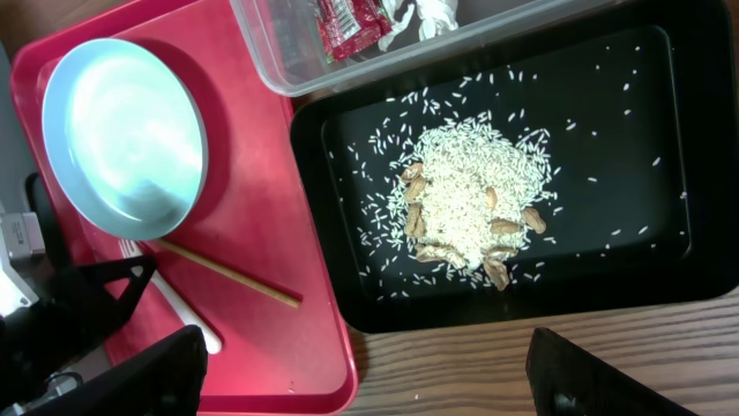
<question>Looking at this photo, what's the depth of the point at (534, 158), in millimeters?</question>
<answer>273 mm</answer>
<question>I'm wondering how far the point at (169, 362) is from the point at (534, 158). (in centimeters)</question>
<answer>26.5 cm</answer>
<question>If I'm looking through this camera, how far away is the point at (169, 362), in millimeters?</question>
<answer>77 mm</answer>
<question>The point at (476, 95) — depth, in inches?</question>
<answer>10.8 in</answer>
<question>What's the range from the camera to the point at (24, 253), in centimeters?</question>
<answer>29.5 cm</answer>
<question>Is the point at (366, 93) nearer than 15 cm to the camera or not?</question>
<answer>no</answer>
